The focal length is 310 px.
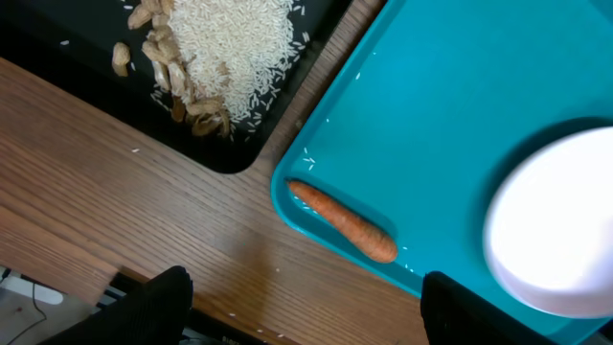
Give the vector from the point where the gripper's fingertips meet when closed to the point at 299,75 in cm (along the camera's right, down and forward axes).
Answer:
(-0.6, -11.0, 14.7)

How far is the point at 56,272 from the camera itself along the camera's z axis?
32.3 cm

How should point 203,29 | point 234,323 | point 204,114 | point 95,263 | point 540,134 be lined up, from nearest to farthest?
point 203,29 → point 204,114 → point 540,134 → point 95,263 → point 234,323

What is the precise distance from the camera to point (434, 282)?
0.288ft

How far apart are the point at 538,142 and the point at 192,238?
0.342 m

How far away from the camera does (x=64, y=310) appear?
1.316 metres

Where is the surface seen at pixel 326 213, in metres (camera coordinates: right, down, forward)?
(0.016, 0.036, 0.283)

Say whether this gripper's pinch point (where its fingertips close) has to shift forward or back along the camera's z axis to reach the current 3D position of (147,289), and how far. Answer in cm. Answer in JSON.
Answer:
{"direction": "back", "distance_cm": 2.0}

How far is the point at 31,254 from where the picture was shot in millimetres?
314

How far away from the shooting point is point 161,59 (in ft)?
0.776

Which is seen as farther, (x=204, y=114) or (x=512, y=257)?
(x=512, y=257)

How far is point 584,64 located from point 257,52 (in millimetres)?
270

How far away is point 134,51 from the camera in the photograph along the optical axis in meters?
0.243

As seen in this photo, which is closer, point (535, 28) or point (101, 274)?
point (535, 28)

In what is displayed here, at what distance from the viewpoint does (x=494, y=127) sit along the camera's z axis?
0.275 meters

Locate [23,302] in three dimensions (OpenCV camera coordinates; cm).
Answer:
(-120.0, 54.3, 130.0)

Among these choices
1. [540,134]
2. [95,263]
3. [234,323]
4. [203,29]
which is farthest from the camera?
[234,323]

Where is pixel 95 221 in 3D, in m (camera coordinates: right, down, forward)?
(-0.209, 0.047, 0.302)

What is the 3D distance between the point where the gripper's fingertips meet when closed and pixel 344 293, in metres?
0.274

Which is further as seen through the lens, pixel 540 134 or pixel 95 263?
pixel 95 263

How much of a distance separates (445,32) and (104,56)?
27.0 centimetres

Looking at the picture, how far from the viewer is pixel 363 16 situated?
24.0cm

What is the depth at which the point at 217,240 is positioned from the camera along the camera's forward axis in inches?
12.40

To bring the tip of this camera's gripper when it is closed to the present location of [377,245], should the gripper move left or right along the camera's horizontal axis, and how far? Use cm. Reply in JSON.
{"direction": "right", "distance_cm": 6.6}

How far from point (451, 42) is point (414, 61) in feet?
0.105

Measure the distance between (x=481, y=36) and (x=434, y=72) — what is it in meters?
0.043

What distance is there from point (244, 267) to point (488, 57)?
11.80 inches
